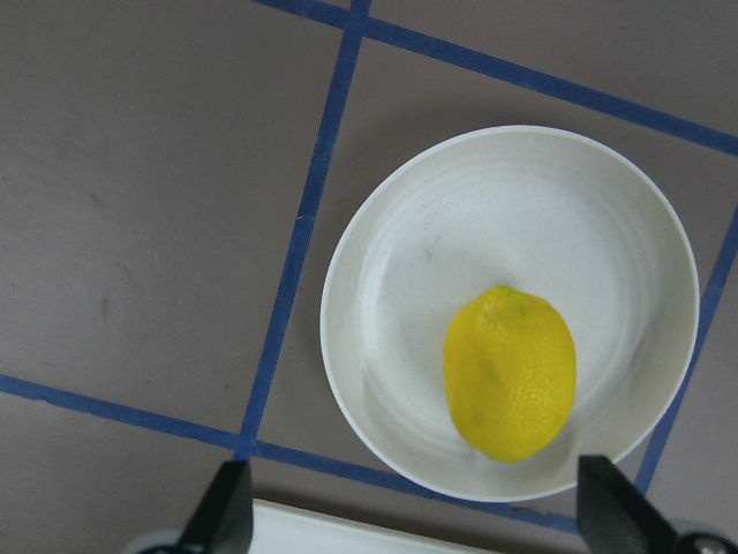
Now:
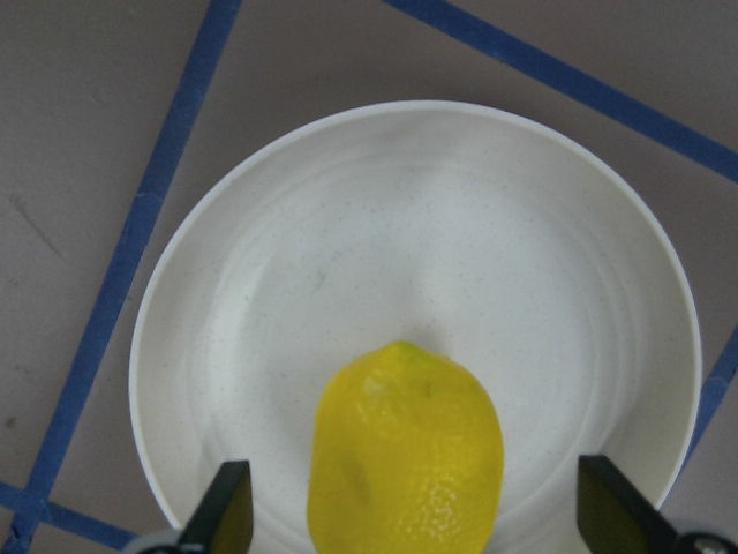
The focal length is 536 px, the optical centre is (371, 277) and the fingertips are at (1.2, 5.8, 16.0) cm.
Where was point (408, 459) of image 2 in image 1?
[519, 353]
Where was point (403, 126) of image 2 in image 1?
[476, 146]
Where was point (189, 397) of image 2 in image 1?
[351, 349]
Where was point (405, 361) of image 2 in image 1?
[504, 296]
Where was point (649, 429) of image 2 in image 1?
[669, 327]
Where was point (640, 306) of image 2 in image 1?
[651, 244]
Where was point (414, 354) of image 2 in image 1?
[508, 291]
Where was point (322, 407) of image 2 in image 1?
[449, 337]
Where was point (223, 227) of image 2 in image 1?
[364, 230]
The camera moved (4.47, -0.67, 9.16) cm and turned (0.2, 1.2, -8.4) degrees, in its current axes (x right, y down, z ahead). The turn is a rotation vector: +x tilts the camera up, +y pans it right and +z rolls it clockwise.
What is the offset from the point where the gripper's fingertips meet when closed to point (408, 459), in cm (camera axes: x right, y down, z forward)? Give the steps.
Match in image 1: (519, 353)
Lens distortion: small
With the camera's turn undone = (519, 353) rotated by (-0.2, -1.2, 8.4) degrees = (494, 374)
Disparity in x = 494 − 408 = 86 px
Pixels from centre = 494 − 371 = 123 px
Depth = (focal length × move right − pixels from centre × move ahead) ÷ disparity = (536 × 4.47 − 123 × 9.16) ÷ 86 = (2395.92 − 1126.68) ÷ 86 = 1269.24 ÷ 86 = 14.8 cm
Right of the camera = (x − centre x) × depth ÷ focal length = (408 − 371) × 14.8 ÷ 536 = 1.0 cm
Down from the camera = (y − centre y) × depth ÷ focal length = (459 − 277) × 14.8 ÷ 536 = 5.0 cm
From the fingertips = (right, down, depth) − fingertips = (1.0, 5.0, 14.8) − (1.2, 5.8, 16.0) = (-0.2, -0.8, -1.2) cm
Would the fingertips close on that exact spot? yes
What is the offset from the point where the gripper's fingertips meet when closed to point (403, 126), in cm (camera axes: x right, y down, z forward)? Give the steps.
Match in image 1: (476, 146)
Lens distortion: small
With the camera's turn undone = (476, 146) rotated by (-0.2, -1.2, 8.4) degrees = (482, 164)
Disparity in x = 482 − 403 = 79 px
Pixels from centre = 482 − 371 = 111 px
Depth = (focal length × move right − pixels from centre × move ahead) ÷ disparity = (536 × 4.47 − 111 × 9.16) ÷ 79 = (2395.92 − 1016.76) ÷ 79 = 1379.16 ÷ 79 = 17.5 cm
Right of the camera = (x − centre x) × depth ÷ focal length = (403 − 371) × 17.5 ÷ 536 = 1.0 cm
Down from the camera = (y − centre y) × depth ÷ focal length = (126 − 277) × 17.5 ÷ 536 = -4.9 cm
From the fingertips = (right, down, depth) − fingertips = (1.0, -4.9, 17.5) − (1.2, 5.8, 16.0) = (-0.2, -10.7, 1.5) cm
Would the fingertips close on that exact spot? no
